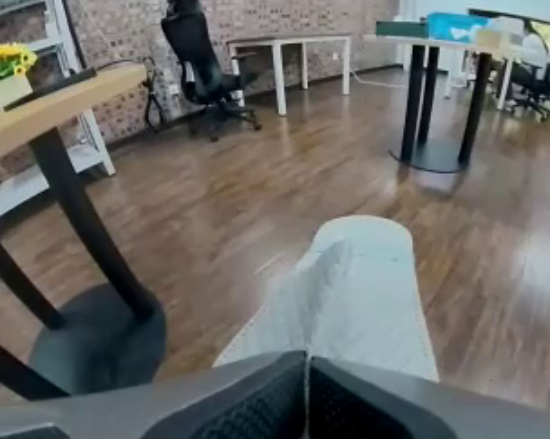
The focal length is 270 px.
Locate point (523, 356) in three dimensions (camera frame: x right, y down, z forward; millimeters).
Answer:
(758, 437, 594)

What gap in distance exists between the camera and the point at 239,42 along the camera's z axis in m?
2.664

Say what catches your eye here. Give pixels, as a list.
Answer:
- slipper (348, 295)

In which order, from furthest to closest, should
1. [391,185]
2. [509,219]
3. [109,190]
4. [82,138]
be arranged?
[82,138]
[109,190]
[391,185]
[509,219]

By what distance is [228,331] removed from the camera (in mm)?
860

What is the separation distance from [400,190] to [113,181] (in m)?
1.980

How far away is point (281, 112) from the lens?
276.4cm

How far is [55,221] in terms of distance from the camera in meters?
1.562

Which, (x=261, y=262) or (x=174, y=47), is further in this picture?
(x=174, y=47)

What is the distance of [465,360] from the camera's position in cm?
64.3

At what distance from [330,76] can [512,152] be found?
130.10 inches

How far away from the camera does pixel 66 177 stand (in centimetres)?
60.8

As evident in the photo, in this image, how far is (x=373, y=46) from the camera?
461.7 cm

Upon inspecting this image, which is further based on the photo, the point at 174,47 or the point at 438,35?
the point at 174,47

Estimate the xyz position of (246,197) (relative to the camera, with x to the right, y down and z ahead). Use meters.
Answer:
(-0.156, -0.120, 1.509)

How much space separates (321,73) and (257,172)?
318.7 cm

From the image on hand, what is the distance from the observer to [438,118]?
2435mm

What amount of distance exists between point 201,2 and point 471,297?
3407 mm
